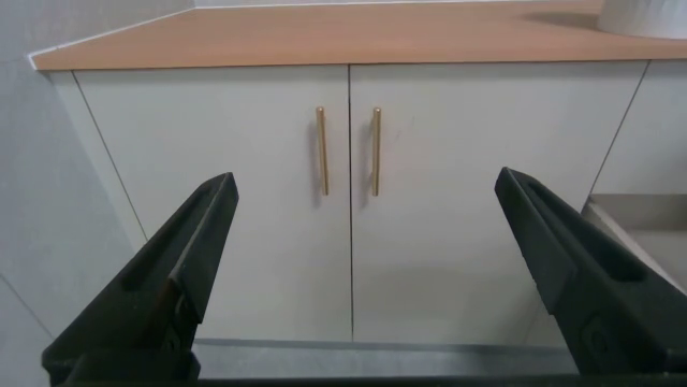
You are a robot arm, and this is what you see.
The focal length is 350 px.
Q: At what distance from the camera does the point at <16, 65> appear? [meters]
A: 0.447 meters.
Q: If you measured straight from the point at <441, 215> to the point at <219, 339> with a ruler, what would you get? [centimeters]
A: 65.3 centimeters.
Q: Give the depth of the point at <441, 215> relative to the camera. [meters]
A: 0.598 meters.
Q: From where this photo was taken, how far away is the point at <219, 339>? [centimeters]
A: 88.6 centimeters.
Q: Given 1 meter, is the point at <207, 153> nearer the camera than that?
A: Yes.
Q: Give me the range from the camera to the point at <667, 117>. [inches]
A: 19.2 inches.
